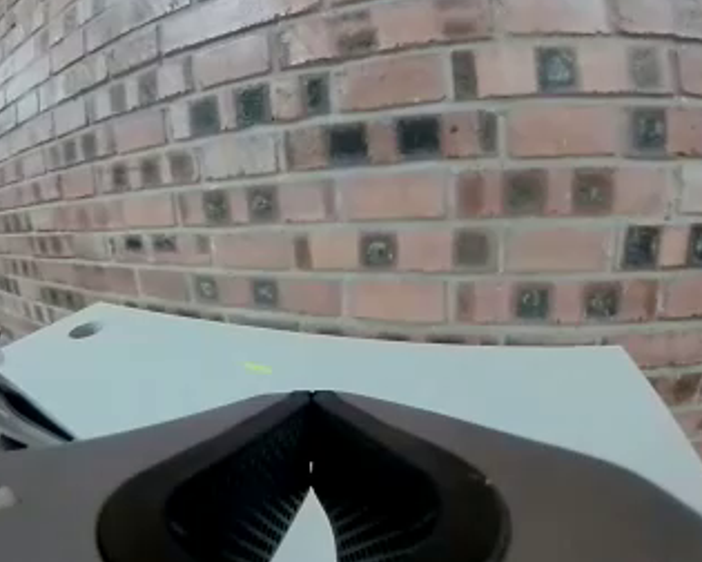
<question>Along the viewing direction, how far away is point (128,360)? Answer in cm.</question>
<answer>36.8 cm</answer>
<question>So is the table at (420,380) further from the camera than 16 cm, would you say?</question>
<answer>yes</answer>
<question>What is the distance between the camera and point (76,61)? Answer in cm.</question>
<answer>38.2 cm</answer>
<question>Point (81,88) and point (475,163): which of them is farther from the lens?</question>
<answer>point (81,88)</answer>
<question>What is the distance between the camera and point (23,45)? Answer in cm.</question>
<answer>40.0 cm</answer>
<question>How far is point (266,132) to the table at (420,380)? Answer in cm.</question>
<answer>31.8 cm</answer>
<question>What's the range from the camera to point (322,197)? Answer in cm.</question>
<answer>36.9 cm</answer>
